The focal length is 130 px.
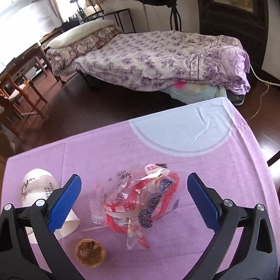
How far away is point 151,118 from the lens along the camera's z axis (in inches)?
6.81

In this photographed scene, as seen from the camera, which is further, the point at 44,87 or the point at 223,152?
the point at 44,87

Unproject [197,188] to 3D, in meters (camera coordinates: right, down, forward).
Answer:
(0.043, 0.036, 0.087)

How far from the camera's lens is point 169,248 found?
0.09m

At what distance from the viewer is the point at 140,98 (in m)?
0.93

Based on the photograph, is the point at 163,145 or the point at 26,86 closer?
the point at 163,145

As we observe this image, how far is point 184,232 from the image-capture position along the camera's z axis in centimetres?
9.5

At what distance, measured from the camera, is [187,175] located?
12.5 cm

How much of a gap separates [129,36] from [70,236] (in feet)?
4.66

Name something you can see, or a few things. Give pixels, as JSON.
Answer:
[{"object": "crumpled clear-and-red plastic wrapper", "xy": [139, 202]}]

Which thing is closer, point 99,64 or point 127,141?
point 127,141

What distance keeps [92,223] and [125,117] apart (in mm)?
790

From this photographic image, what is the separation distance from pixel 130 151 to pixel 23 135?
63.07 inches

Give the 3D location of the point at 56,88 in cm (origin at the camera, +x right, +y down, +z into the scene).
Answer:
(-111.8, -69.3, 142.2)

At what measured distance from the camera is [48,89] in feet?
4.93

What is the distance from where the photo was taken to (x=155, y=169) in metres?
0.10

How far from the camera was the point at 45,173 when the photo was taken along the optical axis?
133 mm

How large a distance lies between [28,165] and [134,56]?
0.68 m
